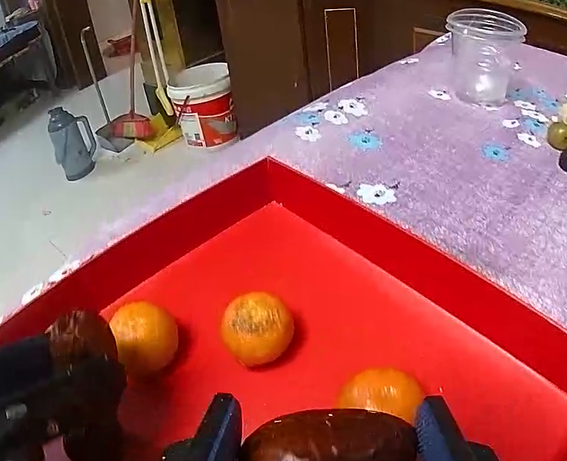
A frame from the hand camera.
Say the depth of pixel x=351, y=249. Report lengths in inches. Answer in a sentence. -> Seen from the camera, pixel x=351, y=249 lies at a depth of 9.6 inches.
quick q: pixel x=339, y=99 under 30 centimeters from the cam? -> nope
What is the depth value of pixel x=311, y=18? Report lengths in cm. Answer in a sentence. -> The distance from the camera to pixel x=311, y=18 is 132.1 centimeters.
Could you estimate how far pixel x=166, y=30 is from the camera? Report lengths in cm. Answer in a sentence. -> The camera sees pixel x=166, y=30 at a depth of 187.9 centimeters.
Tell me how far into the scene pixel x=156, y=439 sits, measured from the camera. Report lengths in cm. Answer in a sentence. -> Relative to the camera, pixel x=156, y=439 sits at a depth of 16.9 centimeters.
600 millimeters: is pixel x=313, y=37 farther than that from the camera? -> yep
